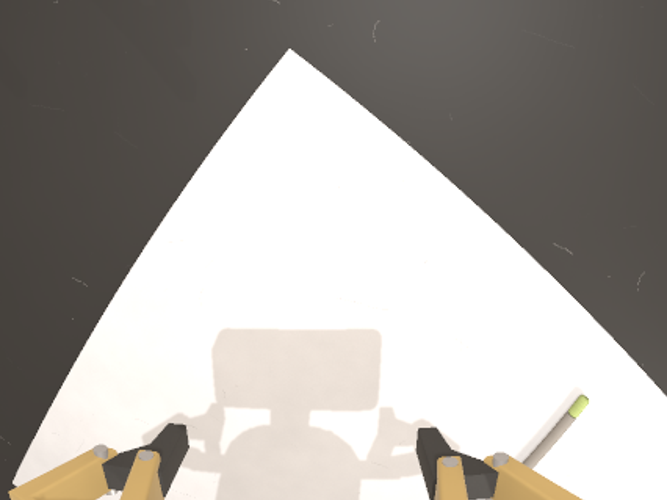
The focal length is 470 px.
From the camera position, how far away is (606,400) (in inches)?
9.55

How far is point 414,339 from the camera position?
0.796 ft

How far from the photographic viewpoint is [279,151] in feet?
0.734

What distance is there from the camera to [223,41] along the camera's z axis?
8.37 inches

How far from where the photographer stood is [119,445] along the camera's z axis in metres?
0.287

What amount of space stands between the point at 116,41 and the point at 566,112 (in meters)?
0.233

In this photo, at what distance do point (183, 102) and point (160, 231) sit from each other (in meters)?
0.069

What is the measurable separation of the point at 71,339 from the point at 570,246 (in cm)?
29.9

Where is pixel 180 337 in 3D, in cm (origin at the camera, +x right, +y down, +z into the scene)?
(-8.6, 5.0, 25.7)

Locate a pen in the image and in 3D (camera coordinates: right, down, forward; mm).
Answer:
(542, 447), at (124, 118, 248)

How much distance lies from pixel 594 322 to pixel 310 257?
15.8 centimetres

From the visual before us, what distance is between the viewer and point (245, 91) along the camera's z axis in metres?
0.218

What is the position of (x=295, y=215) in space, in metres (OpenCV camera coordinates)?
(-0.019, -0.017, 0.231)

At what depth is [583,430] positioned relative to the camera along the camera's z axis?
0.818ft

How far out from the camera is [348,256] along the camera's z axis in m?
0.234
